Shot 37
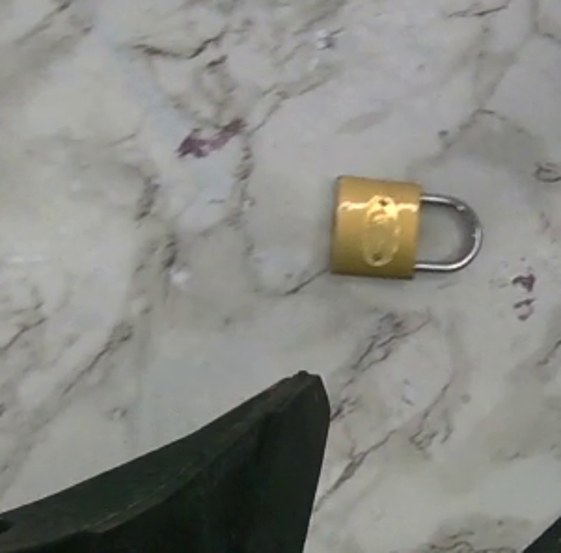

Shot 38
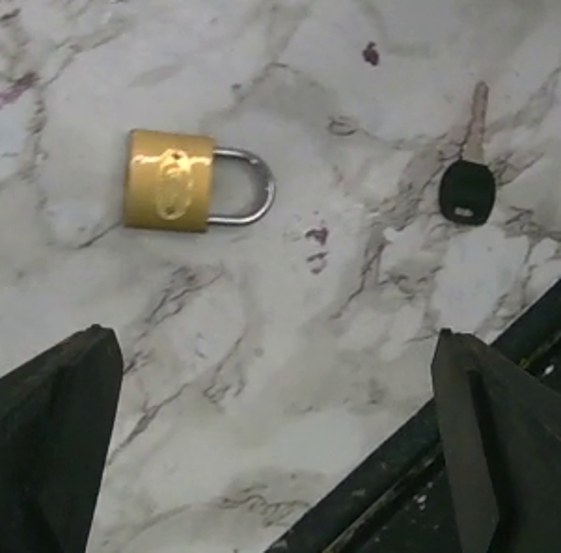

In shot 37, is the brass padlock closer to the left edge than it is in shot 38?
no
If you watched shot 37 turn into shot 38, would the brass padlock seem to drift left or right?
left
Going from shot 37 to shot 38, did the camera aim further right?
yes
